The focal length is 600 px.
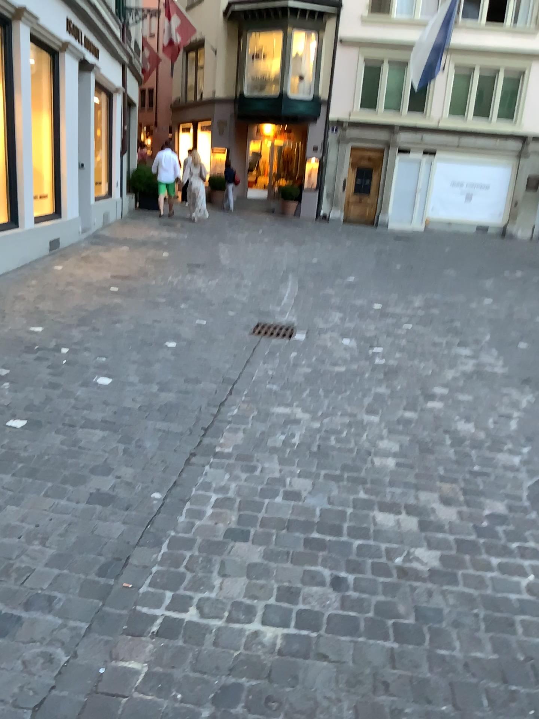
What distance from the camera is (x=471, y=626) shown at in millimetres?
1849

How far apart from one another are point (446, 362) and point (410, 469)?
154cm

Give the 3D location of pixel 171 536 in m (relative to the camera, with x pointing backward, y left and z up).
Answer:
(-2.22, 0.36, -0.69)

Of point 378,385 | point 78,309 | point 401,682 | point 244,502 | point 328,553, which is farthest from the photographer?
point 78,309

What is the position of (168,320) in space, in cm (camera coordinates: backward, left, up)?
(-477, 80, 25)

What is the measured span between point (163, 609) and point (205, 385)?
6.66 feet

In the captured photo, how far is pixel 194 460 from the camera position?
111 inches

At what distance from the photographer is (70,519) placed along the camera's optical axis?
224cm

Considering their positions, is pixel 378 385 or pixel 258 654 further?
pixel 378 385

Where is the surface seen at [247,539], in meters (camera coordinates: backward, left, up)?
(-2.24, 0.08, -0.70)

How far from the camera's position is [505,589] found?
2023 mm

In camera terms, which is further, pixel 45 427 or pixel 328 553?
pixel 45 427

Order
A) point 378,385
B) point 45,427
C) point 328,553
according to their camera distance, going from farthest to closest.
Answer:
point 378,385, point 45,427, point 328,553

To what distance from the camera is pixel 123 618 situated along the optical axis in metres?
1.79

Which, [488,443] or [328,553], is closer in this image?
[328,553]

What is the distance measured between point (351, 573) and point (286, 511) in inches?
17.5

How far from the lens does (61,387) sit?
11.3ft

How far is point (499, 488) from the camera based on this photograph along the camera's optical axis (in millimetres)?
2611

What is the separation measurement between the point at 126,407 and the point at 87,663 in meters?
1.80

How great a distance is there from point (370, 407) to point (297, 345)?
123 centimetres

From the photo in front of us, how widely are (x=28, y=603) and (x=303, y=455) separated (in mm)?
1461

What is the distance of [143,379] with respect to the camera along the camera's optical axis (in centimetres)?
375

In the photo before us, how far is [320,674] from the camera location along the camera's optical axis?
161cm
